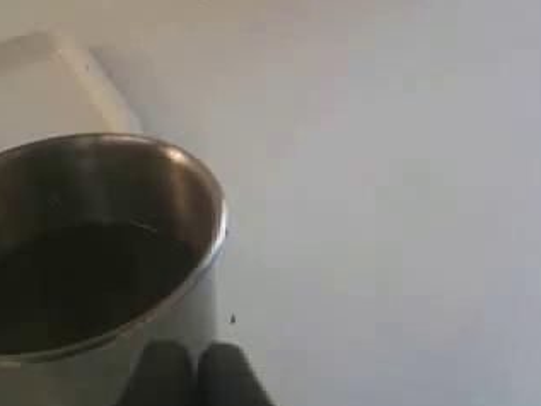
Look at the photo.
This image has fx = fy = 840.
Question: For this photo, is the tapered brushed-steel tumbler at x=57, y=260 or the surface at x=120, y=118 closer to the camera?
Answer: the tapered brushed-steel tumbler at x=57, y=260

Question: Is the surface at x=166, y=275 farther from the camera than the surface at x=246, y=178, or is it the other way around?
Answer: the surface at x=246, y=178

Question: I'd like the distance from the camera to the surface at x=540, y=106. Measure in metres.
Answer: 0.467 meters

